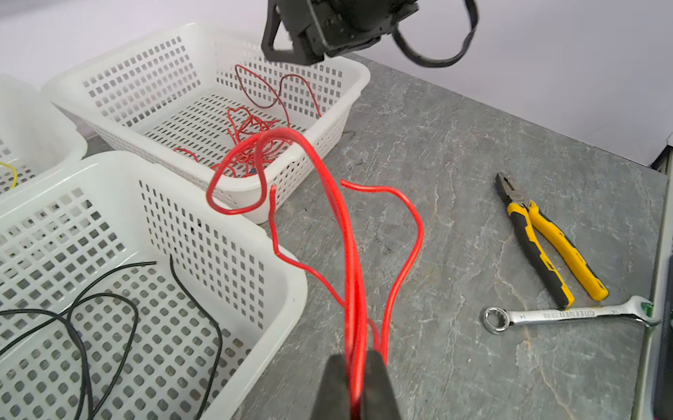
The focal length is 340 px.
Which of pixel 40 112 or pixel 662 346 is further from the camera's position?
pixel 40 112

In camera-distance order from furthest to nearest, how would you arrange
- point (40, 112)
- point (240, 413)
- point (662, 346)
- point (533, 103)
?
point (533, 103), point (40, 112), point (662, 346), point (240, 413)

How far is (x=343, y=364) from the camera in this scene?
0.290ft

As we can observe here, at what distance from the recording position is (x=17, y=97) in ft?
1.384

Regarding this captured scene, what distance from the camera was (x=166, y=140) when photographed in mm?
510

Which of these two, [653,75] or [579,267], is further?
[653,75]

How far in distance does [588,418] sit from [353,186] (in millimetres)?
288

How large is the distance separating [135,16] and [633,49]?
2.480 ft

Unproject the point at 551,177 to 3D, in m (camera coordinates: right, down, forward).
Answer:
(0.299, -0.043, 0.460)

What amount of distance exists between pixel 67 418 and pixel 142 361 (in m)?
0.058

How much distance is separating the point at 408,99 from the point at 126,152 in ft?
1.439

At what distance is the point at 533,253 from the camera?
0.371 m

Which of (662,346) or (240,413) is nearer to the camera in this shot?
(240,413)

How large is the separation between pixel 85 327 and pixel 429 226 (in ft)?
1.194

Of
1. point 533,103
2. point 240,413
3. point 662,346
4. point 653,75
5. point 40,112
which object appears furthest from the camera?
point 533,103

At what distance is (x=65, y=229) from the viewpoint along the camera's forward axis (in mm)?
328

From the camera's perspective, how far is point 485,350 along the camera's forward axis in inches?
12.61

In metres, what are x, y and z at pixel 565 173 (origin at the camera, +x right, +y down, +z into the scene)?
(0.322, -0.049, 0.466)

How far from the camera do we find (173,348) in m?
0.321

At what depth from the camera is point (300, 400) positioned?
298mm

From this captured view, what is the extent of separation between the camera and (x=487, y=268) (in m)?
0.373

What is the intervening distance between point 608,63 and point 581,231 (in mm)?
276

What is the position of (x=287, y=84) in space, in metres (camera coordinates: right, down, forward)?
(-0.075, -0.185, 0.519)
